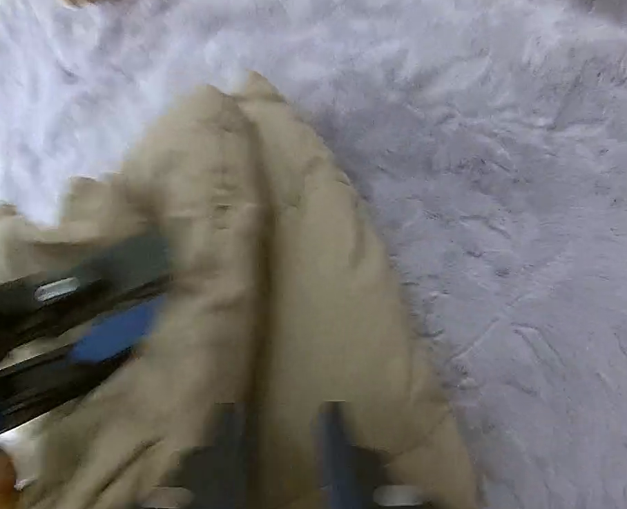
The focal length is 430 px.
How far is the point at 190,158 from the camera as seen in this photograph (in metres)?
0.161

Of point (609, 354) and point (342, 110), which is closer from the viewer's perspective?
point (609, 354)

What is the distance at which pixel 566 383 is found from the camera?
0.134 m

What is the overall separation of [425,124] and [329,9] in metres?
0.115

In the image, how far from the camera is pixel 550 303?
0.143 meters

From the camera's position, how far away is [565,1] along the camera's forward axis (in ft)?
0.480

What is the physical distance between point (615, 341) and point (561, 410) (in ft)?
0.108

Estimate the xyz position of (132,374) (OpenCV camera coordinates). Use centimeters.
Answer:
(-6.7, 4.4, 14.2)

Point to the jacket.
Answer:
(291,267)

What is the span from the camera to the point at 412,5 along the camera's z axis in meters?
0.199

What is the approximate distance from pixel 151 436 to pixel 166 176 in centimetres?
10.1

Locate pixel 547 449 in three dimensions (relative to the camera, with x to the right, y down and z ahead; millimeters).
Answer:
(92, 71, 132)

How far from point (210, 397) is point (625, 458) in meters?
0.155

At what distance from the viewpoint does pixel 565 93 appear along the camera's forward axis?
147 mm

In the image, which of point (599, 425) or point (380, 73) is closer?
point (599, 425)

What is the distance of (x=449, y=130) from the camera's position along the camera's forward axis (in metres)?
0.179

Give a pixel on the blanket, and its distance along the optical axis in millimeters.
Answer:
(601, 185), 135 millimeters

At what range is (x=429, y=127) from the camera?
7.29 inches

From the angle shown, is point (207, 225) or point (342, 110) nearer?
point (207, 225)
